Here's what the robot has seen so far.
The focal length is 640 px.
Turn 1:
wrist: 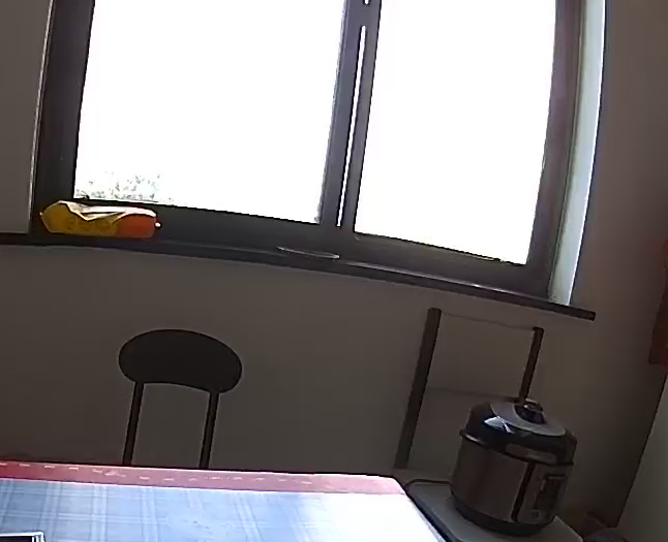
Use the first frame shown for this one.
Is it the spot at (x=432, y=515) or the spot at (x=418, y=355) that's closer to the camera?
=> spot at (x=432, y=515)
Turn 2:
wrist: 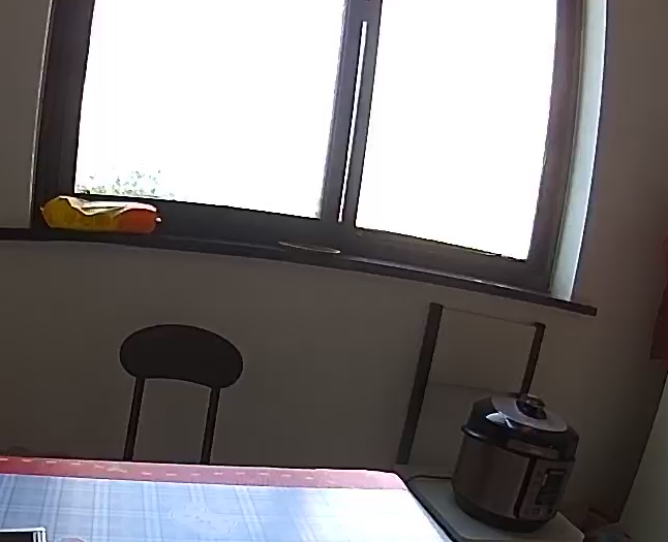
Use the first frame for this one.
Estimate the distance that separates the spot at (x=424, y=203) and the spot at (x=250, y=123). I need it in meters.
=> 0.51
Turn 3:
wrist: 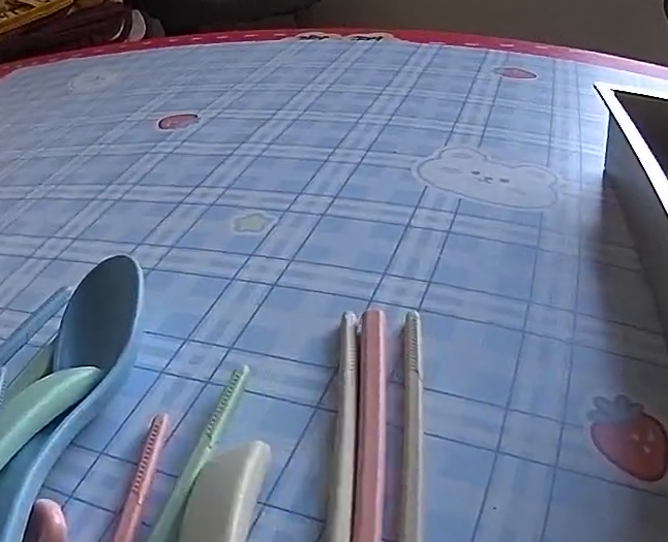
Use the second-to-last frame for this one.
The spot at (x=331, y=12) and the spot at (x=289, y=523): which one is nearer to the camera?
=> spot at (x=289, y=523)
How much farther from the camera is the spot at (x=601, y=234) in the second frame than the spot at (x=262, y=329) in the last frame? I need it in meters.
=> 1.55
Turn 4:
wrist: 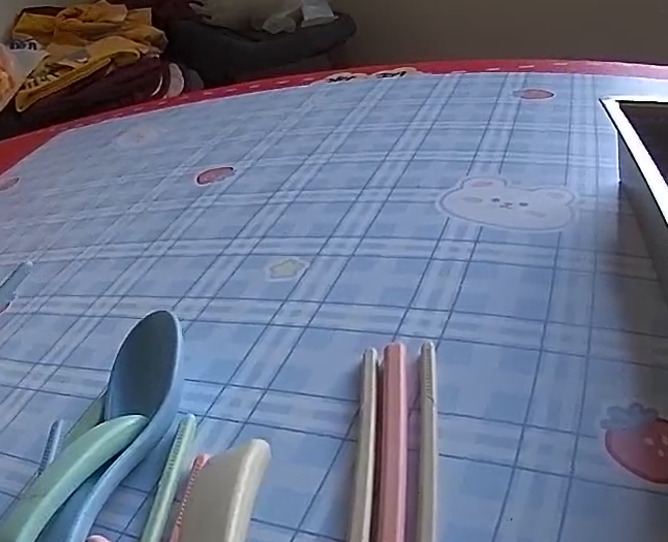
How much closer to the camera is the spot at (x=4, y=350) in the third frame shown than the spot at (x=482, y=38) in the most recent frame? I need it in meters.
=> 0.95
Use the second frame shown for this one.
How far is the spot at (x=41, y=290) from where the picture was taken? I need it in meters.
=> 1.28
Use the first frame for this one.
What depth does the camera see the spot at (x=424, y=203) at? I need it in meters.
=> 1.72
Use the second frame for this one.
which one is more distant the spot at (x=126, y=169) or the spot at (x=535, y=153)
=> spot at (x=535, y=153)
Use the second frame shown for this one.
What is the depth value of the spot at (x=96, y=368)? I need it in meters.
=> 1.33
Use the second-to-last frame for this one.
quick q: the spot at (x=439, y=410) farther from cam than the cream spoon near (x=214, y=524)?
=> Yes
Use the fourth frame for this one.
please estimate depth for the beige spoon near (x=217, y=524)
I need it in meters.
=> 0.12
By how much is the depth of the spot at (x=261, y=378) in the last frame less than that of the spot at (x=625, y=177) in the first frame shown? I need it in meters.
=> 1.53
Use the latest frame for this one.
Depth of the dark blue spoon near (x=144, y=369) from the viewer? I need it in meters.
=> 0.21
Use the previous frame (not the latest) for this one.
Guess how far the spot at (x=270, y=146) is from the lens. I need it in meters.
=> 0.33
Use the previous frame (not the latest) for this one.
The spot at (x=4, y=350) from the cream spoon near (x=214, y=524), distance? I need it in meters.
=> 0.13
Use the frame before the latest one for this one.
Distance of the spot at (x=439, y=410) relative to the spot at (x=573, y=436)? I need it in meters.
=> 0.04
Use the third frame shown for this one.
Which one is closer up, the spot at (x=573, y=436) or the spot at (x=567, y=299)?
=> spot at (x=573, y=436)
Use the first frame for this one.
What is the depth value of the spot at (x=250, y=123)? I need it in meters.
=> 1.53
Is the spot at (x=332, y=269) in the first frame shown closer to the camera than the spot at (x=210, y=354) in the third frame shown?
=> No
